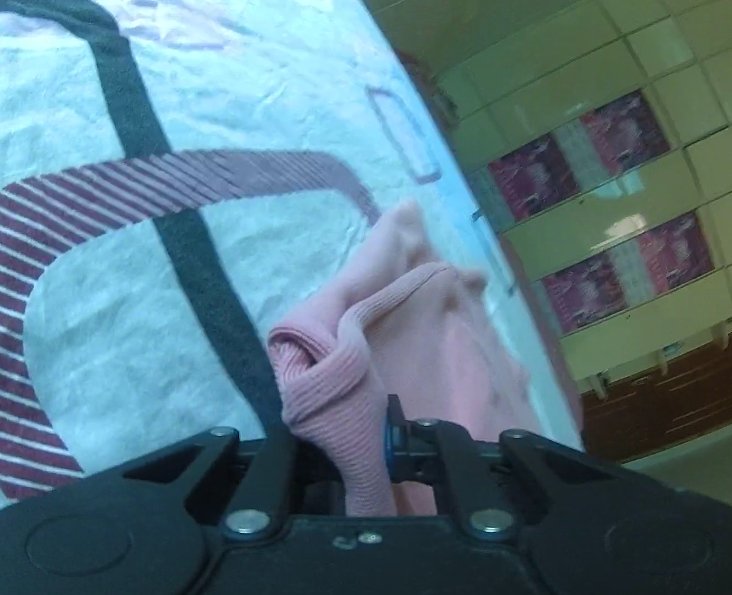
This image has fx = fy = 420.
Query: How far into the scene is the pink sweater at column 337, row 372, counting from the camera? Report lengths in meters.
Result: 0.109 m
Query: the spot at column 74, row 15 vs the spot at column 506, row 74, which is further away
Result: the spot at column 506, row 74
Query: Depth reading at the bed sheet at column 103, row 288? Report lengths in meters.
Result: 0.100 m
